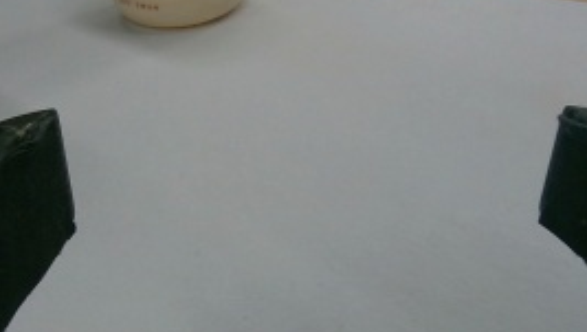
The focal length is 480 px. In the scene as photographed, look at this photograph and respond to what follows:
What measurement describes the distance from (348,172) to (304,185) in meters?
0.022

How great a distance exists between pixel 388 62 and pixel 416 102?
0.047 m

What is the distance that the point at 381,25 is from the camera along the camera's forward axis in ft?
1.121

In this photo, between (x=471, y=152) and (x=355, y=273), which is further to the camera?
(x=471, y=152)

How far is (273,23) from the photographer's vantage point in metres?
0.352

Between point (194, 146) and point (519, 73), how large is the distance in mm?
194

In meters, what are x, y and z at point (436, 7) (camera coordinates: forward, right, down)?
(0.364, 0.110, -0.122)

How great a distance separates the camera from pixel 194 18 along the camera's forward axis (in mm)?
339

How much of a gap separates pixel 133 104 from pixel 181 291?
135mm

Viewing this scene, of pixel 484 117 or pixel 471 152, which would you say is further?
pixel 484 117

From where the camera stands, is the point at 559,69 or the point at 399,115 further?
the point at 559,69

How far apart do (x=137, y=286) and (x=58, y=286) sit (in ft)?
0.097

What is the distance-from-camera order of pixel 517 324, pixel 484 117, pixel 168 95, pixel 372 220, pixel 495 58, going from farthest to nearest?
pixel 495 58
pixel 168 95
pixel 484 117
pixel 372 220
pixel 517 324

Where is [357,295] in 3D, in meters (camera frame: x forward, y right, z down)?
(0.171, 0.022, 0.045)

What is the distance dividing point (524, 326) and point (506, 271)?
22 mm

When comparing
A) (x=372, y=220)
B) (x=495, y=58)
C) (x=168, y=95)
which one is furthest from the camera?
(x=495, y=58)

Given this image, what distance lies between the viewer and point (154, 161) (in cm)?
23.0

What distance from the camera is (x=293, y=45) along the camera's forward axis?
0.321m

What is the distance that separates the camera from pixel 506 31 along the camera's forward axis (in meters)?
0.328

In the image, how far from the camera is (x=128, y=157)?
0.232 metres

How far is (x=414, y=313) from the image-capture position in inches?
6.55

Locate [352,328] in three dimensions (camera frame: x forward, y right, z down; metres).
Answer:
(0.162, 0.019, 0.053)

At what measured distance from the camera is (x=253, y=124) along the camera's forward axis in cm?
25.2
